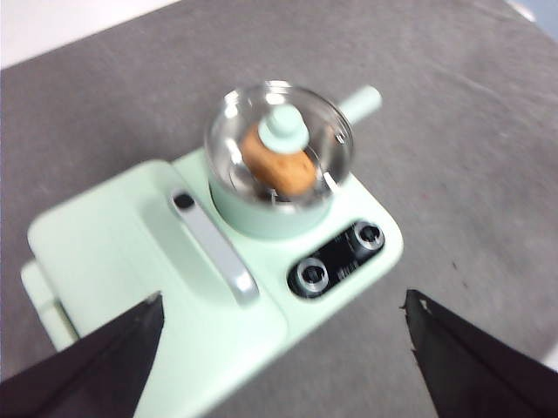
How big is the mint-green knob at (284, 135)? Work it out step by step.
Real size ≈ 4.6 cm
Edge pixels: (272, 108), (291, 152)
Size in the image = √((291 - 272)² + (152 - 108)²) = 48 px
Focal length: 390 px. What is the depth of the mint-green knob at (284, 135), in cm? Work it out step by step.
Depth = focal length · real size / size in the image = 390 · 4.6 / 48 = 37.4 cm
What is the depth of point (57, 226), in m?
0.402
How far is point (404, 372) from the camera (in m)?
0.463
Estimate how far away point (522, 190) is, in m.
0.595
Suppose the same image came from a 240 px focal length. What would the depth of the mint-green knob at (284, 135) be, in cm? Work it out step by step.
Depth = focal length · real size / size in the image = 240 · 4.6 / 48 = 23.0 cm
